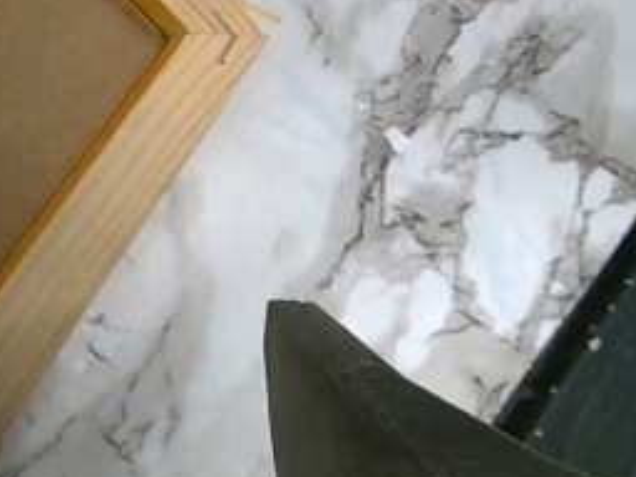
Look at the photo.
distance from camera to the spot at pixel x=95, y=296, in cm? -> 18.3 cm
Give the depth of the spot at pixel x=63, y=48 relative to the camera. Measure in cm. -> 17.6 cm
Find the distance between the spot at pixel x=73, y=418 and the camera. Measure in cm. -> 17.9 cm
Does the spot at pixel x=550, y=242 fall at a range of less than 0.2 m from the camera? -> Nope
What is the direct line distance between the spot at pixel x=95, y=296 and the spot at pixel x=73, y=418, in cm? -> 2.3 cm
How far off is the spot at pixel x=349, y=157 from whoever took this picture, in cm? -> 23.1 cm
